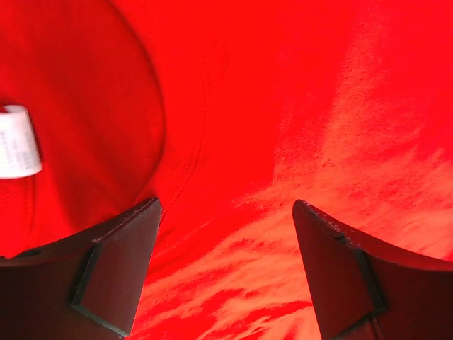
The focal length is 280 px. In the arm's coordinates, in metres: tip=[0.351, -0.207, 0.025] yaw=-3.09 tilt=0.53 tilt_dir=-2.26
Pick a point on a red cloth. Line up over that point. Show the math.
Red cloth: at (316, 102)
Going straight down, the gripper lands at: (215, 195)
Gap right in the image ~ 0.060 m
Gap up in the image ~ 0.050 m
Image right, in the arm's axes = (cos(yaw), sin(yaw)) = (cos(-3.09), sin(-3.09)) = (-0.999, -0.052)
Image up, in the arm's axes = (-sin(yaw), cos(yaw)) = (0.052, -0.999)
Move = gap right * image right + gap up * image up = 0.060 * (-0.999, -0.052) + 0.050 * (0.052, -0.999) = (-0.057, -0.053) m
Goal = tip + move = (0.351, -0.207) + (-0.057, -0.053) = (0.294, -0.260) m
Distance to move = sqrt((-0.057)**2 + (-0.053)**2) = 0.078 m
Lined up already (within 0.02 m)? 0.078 >= 0.02, so no
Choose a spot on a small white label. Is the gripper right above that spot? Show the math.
Small white label: at (19, 155)
Going straight down, the gripper lands at: (215, 195)
Gap right in the image ~ -0.085 m
Gap up in the image ~ 0.040 m
Image right, in the arm's axes = (cos(yaw), sin(yaw)) = (cos(-3.09), sin(-3.09)) = (-0.999, -0.052)
Image up, in the arm's axes = (-sin(yaw), cos(yaw)) = (0.052, -0.999)
Move = gap right * image right + gap up * image up = -0.085 * (-0.999, -0.052) + 0.040 * (0.052, -0.999) = (0.087, -0.036) m
Goal = tip + move = (0.351, -0.207) + (0.087, -0.036) = (0.438, -0.243) m
Distance to move = sqrt(0.087**2 + (-0.036)**2) = 0.094 m
Lined up (within 0.02 m)? 0.094 >= 0.02, so no
